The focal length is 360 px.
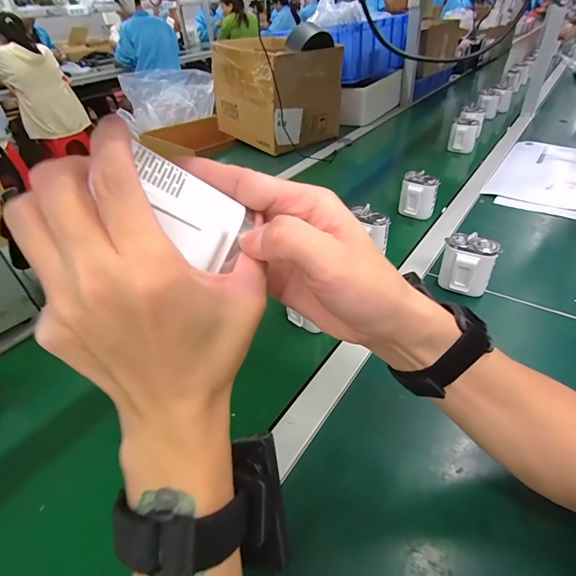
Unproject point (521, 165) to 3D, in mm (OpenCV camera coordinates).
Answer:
(590, -310, 908)

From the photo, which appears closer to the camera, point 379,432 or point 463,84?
point 379,432

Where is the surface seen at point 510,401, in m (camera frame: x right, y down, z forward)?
(0.152, 0.077, 0.246)

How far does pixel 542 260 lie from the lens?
61.4 centimetres

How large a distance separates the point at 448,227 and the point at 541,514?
19.91 inches

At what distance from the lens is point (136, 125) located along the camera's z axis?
4.652 ft

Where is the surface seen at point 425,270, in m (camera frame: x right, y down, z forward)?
(0.229, -0.030, 0.596)

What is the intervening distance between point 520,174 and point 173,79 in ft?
4.30

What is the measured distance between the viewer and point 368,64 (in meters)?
1.25

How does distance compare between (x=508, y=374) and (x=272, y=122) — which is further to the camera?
(x=272, y=122)

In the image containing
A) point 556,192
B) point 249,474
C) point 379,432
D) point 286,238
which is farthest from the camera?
point 556,192

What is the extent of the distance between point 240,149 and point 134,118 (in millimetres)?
505

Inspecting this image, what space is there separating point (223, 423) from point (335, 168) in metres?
0.99

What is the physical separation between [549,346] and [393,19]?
53.07 inches

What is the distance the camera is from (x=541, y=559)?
0.960 ft

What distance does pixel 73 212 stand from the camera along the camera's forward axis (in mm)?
143

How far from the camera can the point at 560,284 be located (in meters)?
0.56

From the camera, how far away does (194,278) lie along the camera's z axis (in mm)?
163

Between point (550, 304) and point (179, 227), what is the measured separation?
554 mm

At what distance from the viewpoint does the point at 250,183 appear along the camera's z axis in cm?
19.3

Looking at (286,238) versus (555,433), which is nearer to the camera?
(286,238)

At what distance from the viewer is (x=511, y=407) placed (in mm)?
247

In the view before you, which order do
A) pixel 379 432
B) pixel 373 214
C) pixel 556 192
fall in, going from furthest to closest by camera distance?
pixel 556 192
pixel 373 214
pixel 379 432
